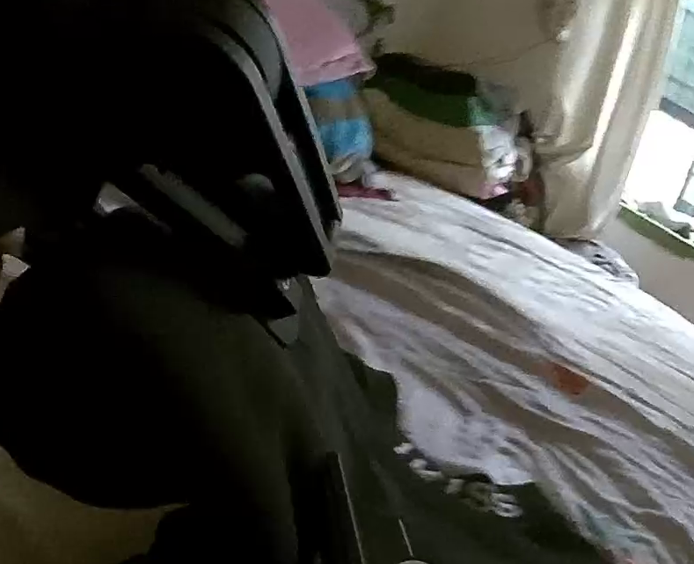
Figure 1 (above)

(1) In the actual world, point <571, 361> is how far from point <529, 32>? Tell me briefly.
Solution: Approximately 2.35 m.
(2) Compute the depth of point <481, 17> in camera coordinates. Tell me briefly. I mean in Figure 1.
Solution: The camera is 2.47 m from point <481, 17>.
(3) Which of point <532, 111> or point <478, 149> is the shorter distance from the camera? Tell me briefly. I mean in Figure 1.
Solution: Going with point <478, 149>.
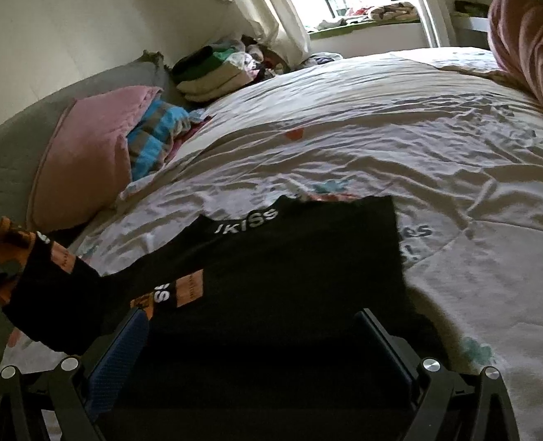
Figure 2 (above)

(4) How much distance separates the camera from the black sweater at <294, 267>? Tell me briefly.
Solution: Maybe 0.26 m.
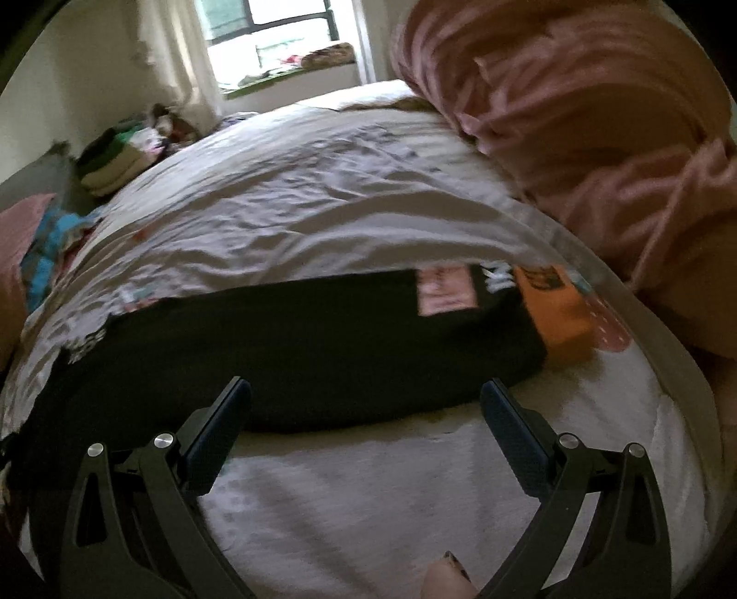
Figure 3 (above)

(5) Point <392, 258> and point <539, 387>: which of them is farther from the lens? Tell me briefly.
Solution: That would be point <392, 258>.
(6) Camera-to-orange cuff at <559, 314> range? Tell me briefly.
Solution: The orange cuff at <559, 314> sits about 0.16 m away.
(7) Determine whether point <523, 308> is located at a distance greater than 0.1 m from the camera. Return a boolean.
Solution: true
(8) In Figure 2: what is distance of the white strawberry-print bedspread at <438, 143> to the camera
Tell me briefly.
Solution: Its depth is about 0.34 m.
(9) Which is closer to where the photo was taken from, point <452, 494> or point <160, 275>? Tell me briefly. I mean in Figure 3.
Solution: Going with point <452, 494>.
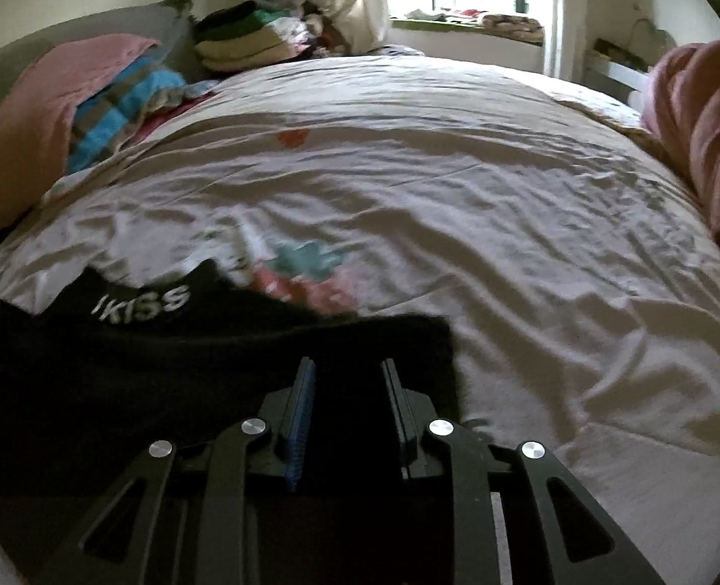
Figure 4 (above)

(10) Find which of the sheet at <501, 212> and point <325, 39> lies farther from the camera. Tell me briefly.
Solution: Point <325, 39> is the farther one.
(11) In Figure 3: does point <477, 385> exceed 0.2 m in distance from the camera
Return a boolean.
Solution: false
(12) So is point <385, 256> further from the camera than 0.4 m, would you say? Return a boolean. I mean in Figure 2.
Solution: false
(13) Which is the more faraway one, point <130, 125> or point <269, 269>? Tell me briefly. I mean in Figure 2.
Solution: Point <130, 125> is the more distant one.
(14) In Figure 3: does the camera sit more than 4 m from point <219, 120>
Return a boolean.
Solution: false
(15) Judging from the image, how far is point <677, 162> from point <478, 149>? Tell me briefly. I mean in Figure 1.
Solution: Looks like 2.02 m.
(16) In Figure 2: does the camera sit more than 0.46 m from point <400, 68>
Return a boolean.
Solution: true
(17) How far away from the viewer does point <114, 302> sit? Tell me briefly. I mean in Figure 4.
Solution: Its depth is about 0.18 m.
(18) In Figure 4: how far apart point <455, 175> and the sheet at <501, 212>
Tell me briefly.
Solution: Somewhere around 0.07 m.
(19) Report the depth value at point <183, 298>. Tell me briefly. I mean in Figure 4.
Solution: 0.19 m or so.
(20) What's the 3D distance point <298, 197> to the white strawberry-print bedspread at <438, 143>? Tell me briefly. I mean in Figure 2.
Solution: That's roughly 0.26 m.
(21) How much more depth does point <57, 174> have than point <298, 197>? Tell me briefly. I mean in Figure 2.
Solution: About 0.20 m further away.
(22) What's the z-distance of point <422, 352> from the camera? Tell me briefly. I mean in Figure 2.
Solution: 0.15 m or so.
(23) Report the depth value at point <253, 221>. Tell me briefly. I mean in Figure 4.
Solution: Around 0.25 m.
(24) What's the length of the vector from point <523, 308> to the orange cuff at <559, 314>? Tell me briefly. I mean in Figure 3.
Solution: Approximately 0.03 m.
